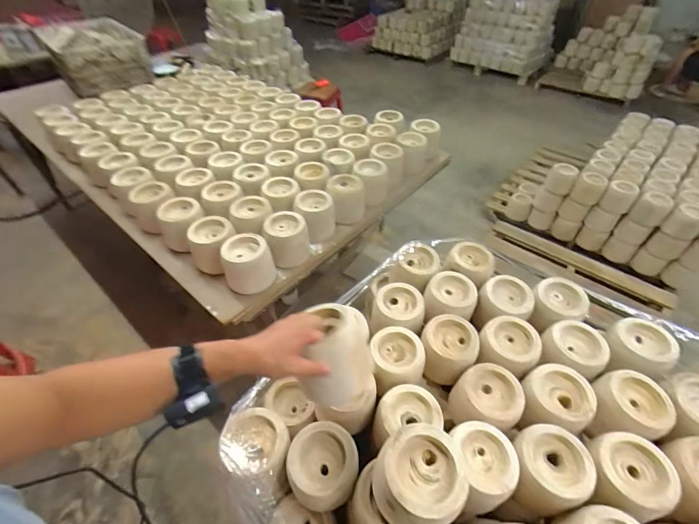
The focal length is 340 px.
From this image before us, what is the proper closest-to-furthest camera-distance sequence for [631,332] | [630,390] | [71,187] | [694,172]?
1. [630,390]
2. [631,332]
3. [694,172]
4. [71,187]

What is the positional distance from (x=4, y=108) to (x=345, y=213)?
1.737 metres

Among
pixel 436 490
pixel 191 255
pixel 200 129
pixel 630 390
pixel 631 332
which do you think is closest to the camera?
pixel 436 490

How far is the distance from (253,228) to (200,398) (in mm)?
587

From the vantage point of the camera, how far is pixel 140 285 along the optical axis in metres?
1.716

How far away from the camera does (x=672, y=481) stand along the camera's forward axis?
56.3cm

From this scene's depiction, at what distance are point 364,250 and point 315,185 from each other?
29.11 inches

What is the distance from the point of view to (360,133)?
1.353 m

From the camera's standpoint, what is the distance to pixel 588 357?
732 millimetres

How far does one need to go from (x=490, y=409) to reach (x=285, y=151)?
3.427 ft

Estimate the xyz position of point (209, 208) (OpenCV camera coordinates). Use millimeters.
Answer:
(-422, -163, 1019)

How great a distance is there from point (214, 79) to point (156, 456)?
5.558ft

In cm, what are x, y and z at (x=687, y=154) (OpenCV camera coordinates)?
(160.6, -50.8, 160.1)

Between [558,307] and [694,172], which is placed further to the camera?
[694,172]

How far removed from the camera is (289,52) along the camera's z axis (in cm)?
233.3

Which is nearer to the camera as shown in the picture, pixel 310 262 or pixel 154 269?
pixel 310 262

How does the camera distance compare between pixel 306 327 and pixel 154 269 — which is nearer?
pixel 306 327

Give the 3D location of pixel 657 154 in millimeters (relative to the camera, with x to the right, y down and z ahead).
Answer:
(1480, -515, 1621)

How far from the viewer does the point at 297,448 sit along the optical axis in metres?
0.620

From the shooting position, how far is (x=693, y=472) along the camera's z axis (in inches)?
23.04

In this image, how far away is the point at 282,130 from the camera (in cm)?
135.4

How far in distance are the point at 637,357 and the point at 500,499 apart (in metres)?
0.461

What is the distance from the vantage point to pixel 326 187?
113.8cm
